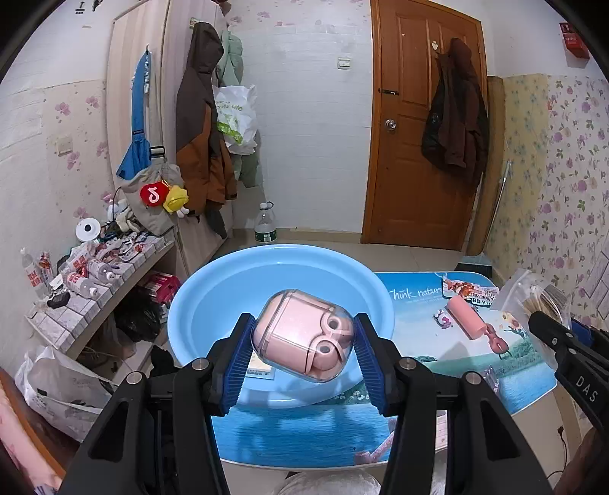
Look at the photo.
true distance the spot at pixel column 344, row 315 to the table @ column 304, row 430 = 187 mm
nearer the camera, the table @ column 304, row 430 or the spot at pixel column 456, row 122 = The table @ column 304, row 430
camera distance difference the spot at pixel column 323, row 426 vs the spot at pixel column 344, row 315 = 100 mm
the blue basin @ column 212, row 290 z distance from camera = 309 mm
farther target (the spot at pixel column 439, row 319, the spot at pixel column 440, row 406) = The spot at pixel column 439, row 319
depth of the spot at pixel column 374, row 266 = 1498 mm
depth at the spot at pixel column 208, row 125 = 812 mm
